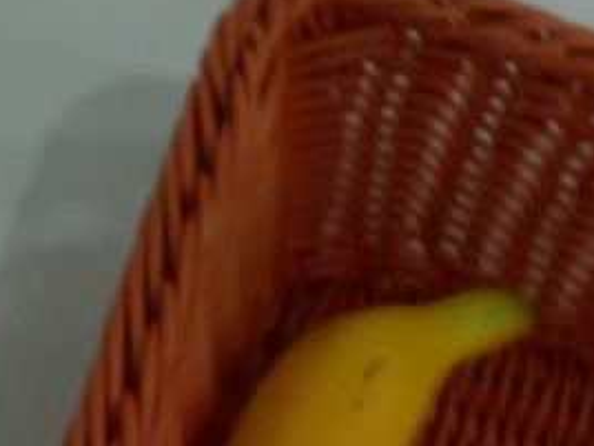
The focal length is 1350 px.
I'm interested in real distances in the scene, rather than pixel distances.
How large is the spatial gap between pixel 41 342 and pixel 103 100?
0.08 meters

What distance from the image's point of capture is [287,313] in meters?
0.37

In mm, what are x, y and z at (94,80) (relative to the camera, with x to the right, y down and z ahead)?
(-61, -43, 406)

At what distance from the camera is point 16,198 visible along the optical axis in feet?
1.25

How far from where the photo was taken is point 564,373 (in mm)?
361

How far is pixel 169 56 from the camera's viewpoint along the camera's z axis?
0.42 metres

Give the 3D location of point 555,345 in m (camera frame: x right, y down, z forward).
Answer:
(0.068, 0.033, 0.366)

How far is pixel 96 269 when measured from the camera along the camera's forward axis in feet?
1.24

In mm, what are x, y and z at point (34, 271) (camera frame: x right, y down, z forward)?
(-73, 14, 373)

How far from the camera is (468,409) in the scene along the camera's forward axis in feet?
1.15

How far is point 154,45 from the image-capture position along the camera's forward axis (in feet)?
1.37

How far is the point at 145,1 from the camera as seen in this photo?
1.389 feet

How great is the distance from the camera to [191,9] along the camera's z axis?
0.43m
